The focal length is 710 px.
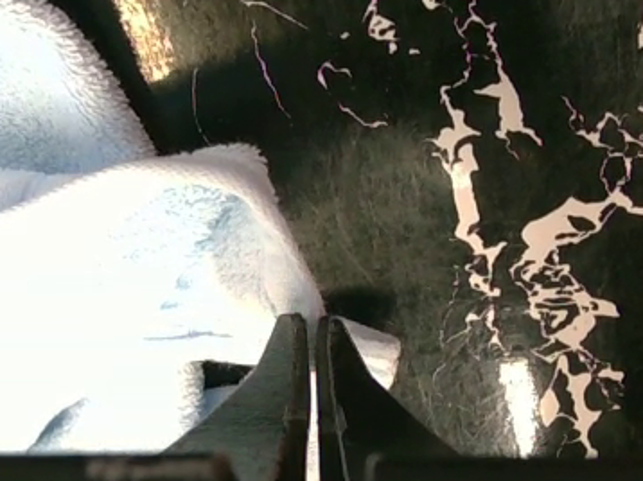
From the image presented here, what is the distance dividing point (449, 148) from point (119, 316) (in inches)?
3.85

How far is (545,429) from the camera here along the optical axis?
0.771 feet

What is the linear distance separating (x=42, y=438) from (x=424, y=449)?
17.4cm

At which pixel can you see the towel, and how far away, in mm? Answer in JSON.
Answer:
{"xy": [9, 289], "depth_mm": 180}

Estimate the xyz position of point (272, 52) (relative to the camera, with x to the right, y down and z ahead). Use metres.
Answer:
(-0.013, -0.048, 0.180)

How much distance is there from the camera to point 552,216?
0.195 meters

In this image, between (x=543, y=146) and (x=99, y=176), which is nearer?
(x=99, y=176)

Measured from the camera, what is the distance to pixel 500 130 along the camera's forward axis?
18.4 centimetres

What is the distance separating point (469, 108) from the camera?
182 mm

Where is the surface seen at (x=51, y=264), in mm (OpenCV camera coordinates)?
(-67, 6, 175)

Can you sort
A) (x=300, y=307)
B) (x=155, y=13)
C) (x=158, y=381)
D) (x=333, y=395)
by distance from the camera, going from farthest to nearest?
(x=158, y=381) → (x=155, y=13) → (x=300, y=307) → (x=333, y=395)

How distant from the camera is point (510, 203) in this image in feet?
0.636

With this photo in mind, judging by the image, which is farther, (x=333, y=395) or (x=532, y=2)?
(x=532, y=2)

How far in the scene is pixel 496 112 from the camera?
0.595ft

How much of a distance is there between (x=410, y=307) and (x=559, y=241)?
48mm

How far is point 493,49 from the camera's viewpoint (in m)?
0.173

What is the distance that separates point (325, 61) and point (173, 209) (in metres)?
0.054

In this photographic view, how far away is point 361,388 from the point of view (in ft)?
0.336
